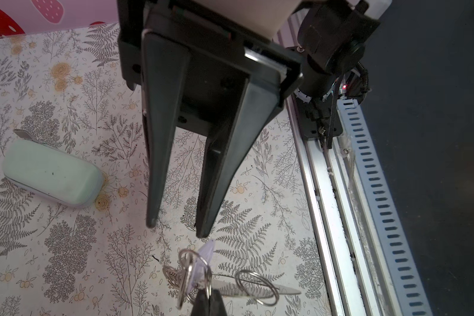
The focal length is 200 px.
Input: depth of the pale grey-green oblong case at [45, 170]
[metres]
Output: 0.326m
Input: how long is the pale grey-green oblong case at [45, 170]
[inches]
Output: 6.9in
